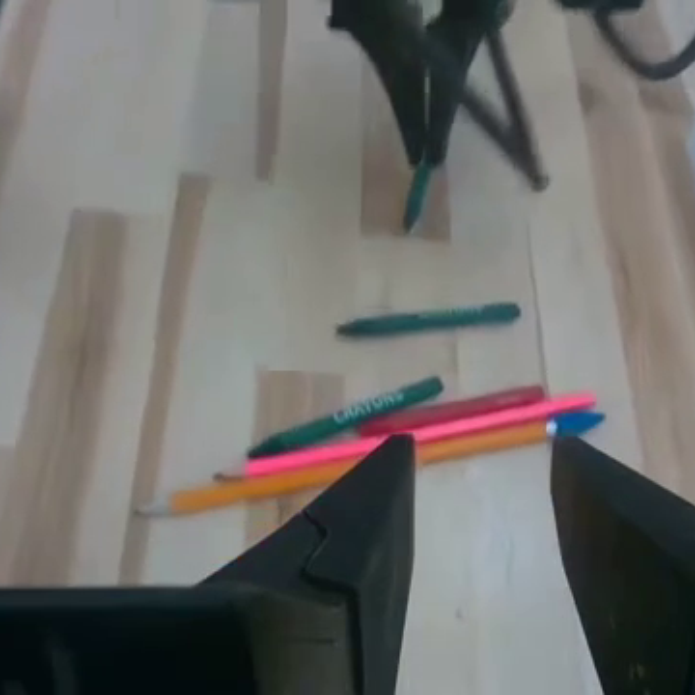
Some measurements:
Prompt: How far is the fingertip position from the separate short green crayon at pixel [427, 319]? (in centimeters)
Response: 18.8

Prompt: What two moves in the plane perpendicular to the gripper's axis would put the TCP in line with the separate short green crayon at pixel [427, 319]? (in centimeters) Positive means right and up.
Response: [-1.0, -3.3]

